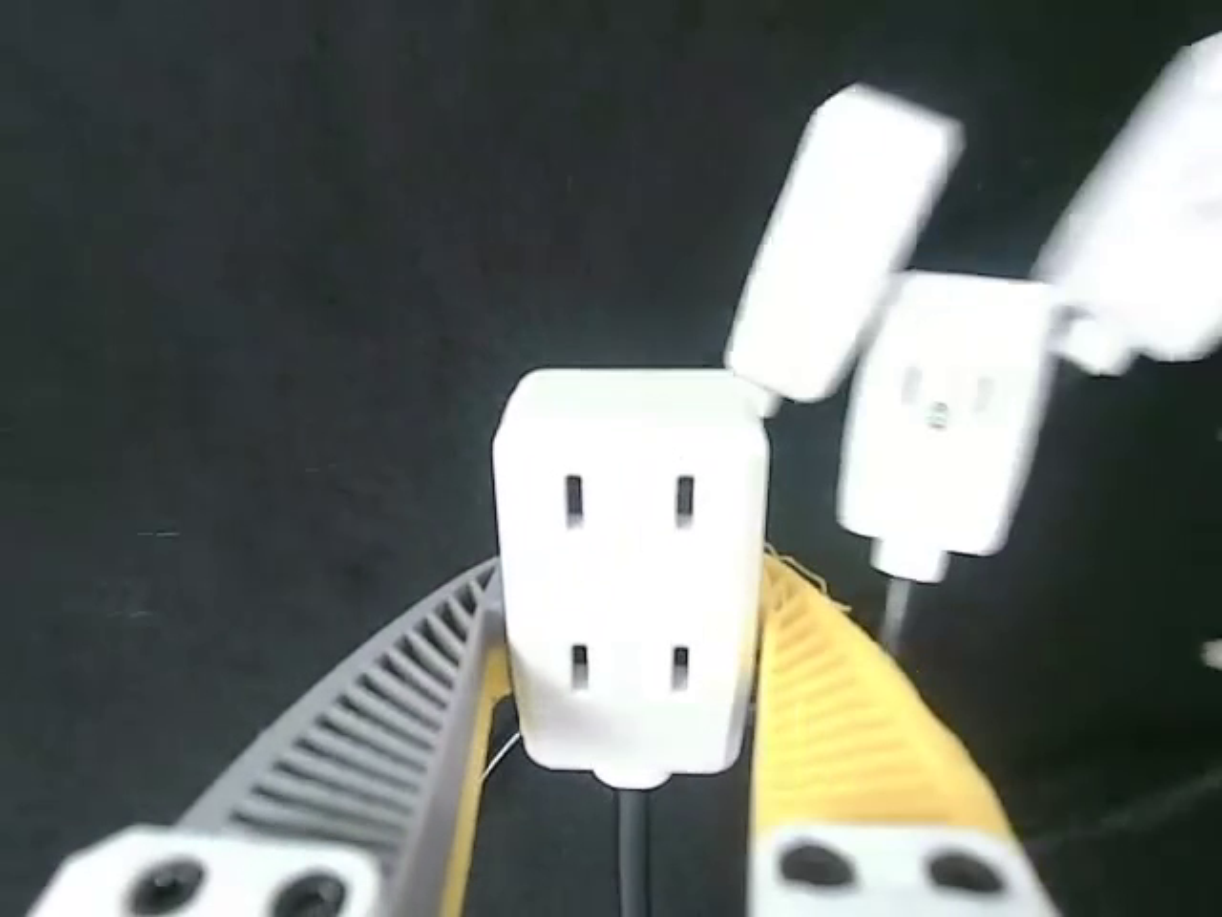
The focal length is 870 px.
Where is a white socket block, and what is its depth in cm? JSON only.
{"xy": [631, 472], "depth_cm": 9.8}
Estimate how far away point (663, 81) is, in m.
0.172
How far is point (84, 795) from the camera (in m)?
0.228
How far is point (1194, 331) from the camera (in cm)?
15.5
